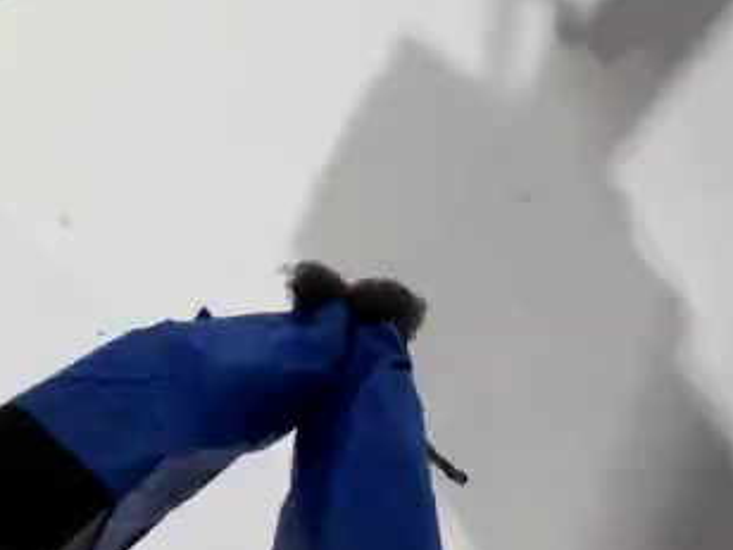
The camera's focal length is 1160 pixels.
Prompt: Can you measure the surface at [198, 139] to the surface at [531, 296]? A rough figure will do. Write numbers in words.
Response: Eight centimetres.

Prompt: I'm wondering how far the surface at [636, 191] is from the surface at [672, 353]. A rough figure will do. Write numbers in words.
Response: Three centimetres.

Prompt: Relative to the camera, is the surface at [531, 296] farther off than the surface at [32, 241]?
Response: No.

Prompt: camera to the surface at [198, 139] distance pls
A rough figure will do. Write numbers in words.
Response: Twenty-five centimetres.

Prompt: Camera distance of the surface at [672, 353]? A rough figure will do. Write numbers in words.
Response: Twenty centimetres.

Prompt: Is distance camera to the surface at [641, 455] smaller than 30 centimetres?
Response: Yes.

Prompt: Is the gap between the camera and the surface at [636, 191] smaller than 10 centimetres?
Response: No.

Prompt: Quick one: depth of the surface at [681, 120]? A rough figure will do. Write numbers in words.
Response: Twenty centimetres.

